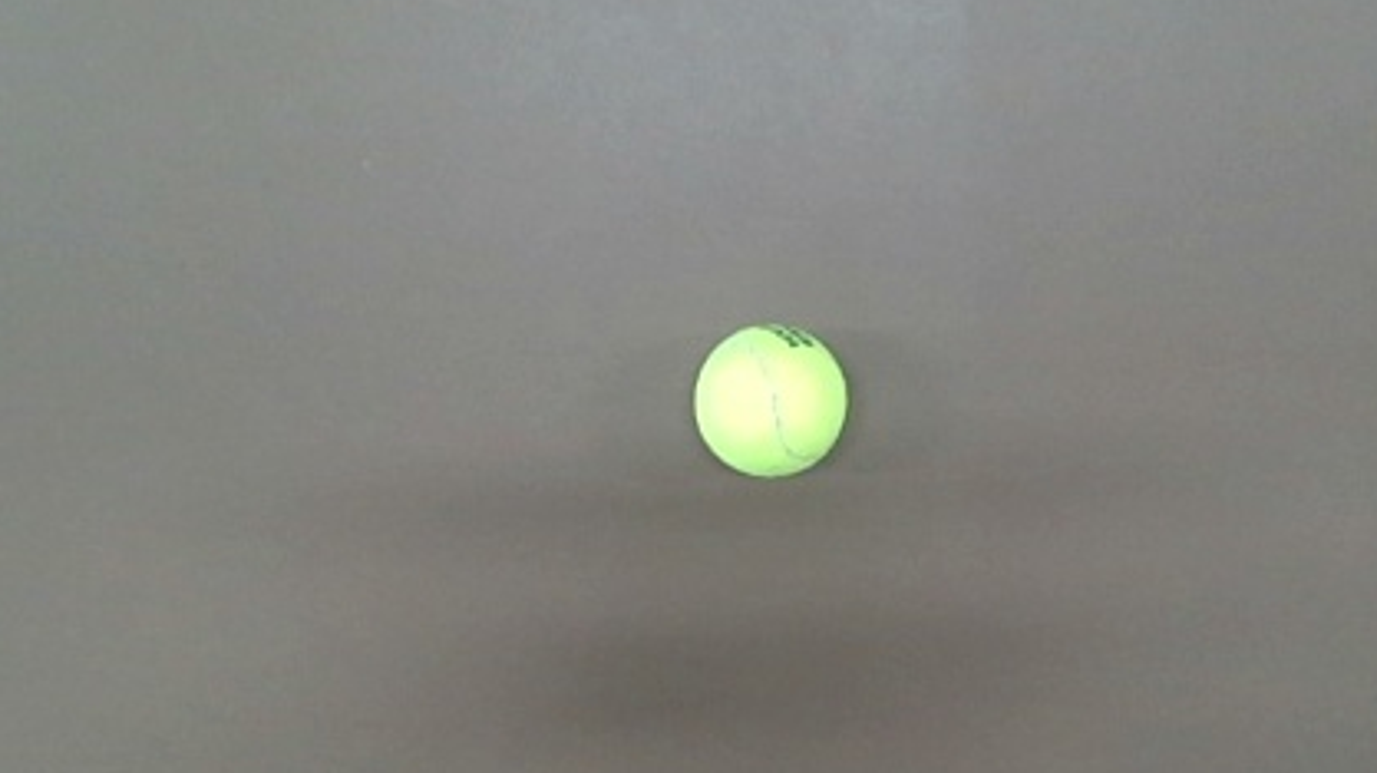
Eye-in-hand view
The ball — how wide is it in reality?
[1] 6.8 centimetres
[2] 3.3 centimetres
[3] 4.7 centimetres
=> [1]
